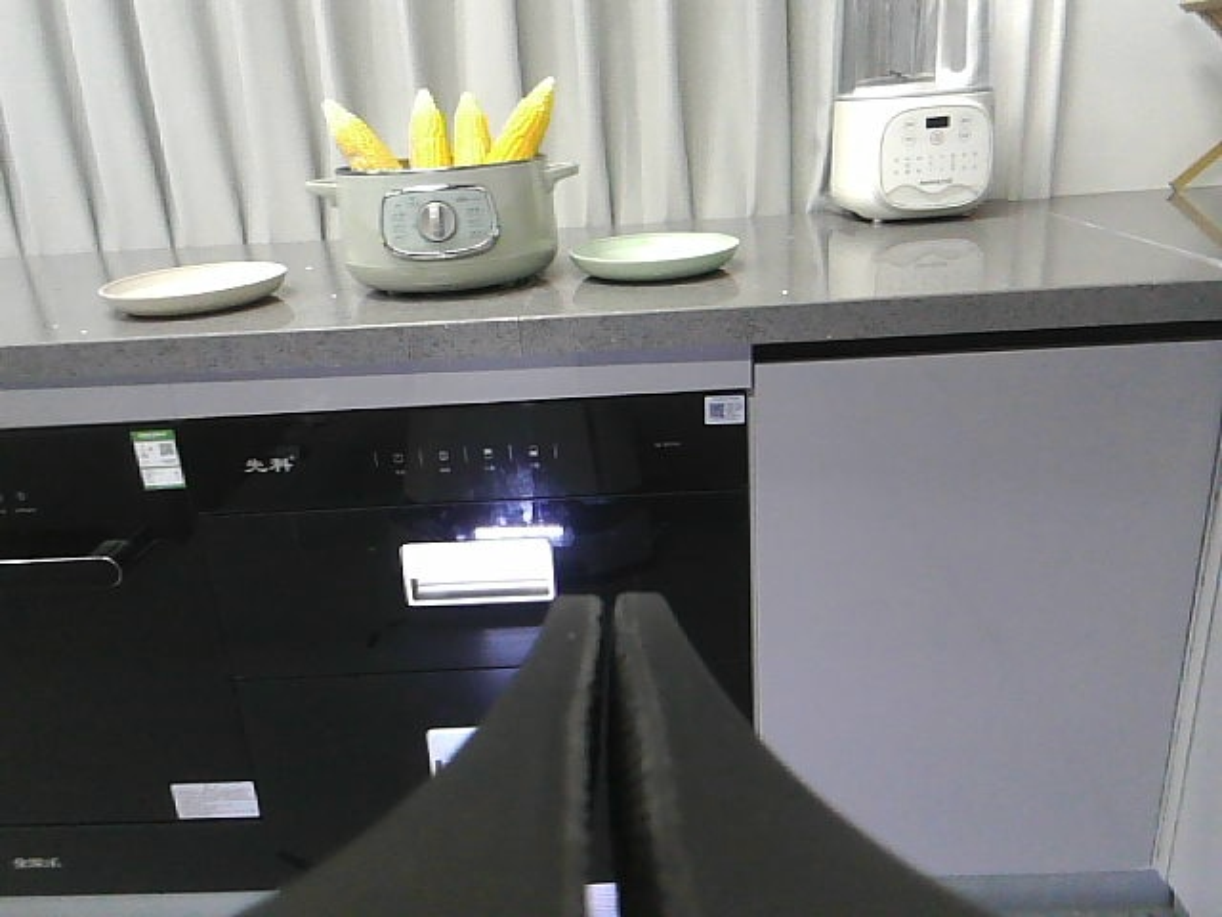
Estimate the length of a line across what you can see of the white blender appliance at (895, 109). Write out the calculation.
True size: about 20.7 cm
Opposite edges: (833, 109), (991, 109)
Apparent size = 991 - 833 = 158 px
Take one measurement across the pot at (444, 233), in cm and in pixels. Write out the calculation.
True size: about 12.4 cm
Opposite edges: (441, 168), (448, 288)
Apparent size = sqrt((448 - 441)^2 + (288 - 168)^2) = 120 px
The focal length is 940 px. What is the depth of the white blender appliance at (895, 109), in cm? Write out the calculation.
Depth = focal length * true size / apparent size = 940 * 20.7 / 158 = 123.2 cm
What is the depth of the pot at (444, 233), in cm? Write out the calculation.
Depth = focal length * true size / apparent size = 940 * 12.4 / 120 = 97.1 cm
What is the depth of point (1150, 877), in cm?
115.5
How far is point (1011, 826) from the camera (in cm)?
113.4
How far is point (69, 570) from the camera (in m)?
1.014
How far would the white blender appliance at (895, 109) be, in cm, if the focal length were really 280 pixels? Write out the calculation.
Depth = focal length * true size / apparent size = 280 * 20.7 / 158 = 36.7 cm
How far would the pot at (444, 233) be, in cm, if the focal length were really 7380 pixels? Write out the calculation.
Depth = focal length * true size / apparent size = 7380 * 12.4 / 120 = 762.6 cm
